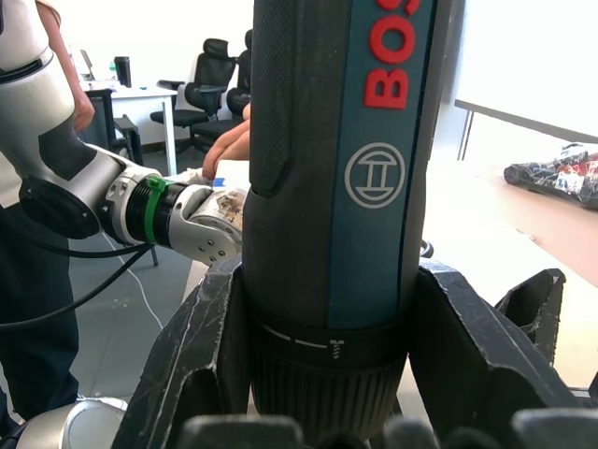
Is the screwdriver @ [346, 187] less than 4 cm out from the lens?
a) No
b) Yes
Answer: a
Depth of the surface at [235, 313] from the viewer?
a) 7.3 cm
b) 14.2 cm
Answer: a
How far is the surface at [324, 233] away from the surface at [536, 246]?
a) 45.3 cm
b) 26.1 cm
c) 136.7 cm
d) 78.7 cm
Answer: a
